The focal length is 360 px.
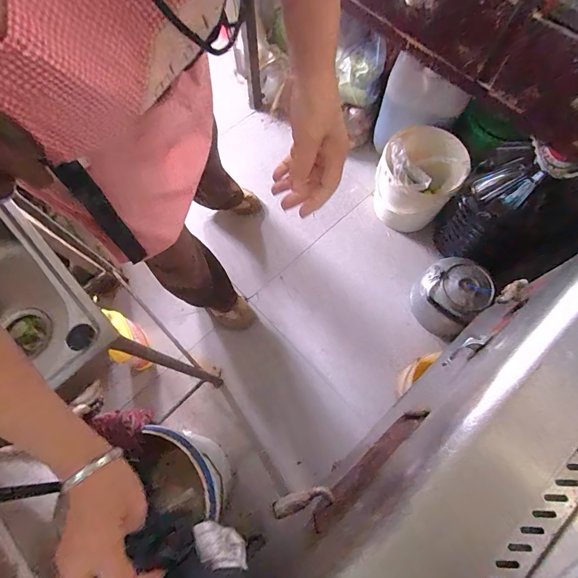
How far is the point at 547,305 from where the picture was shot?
0.556 meters

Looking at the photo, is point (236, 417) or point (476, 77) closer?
point (476, 77)

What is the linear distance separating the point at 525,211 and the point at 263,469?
3.346 feet

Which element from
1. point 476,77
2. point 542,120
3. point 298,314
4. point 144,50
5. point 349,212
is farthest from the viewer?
point 349,212

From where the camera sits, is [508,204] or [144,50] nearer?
[144,50]

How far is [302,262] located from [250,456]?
2.160 feet

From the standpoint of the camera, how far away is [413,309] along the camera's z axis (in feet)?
4.068

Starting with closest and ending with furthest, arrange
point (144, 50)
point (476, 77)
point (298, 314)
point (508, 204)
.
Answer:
point (144, 50)
point (476, 77)
point (508, 204)
point (298, 314)

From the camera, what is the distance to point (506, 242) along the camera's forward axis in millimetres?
1058

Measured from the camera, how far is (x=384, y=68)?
4.222ft

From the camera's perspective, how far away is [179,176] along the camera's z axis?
0.663 meters

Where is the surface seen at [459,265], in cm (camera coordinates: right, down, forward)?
(53.1, -7.4, 112.6)

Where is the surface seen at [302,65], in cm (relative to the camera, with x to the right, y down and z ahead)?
(1.4, -22.4, 36.2)

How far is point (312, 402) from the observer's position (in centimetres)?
111.4

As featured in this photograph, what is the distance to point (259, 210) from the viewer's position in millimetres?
1309

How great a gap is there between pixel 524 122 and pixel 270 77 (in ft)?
3.117

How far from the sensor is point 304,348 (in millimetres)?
1179

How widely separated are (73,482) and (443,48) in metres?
0.930

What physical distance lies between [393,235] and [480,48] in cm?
72.1

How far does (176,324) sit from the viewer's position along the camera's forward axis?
1155 millimetres

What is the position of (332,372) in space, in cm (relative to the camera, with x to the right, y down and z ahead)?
(13.7, 26.6, 114.7)

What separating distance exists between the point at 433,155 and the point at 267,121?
2.298ft
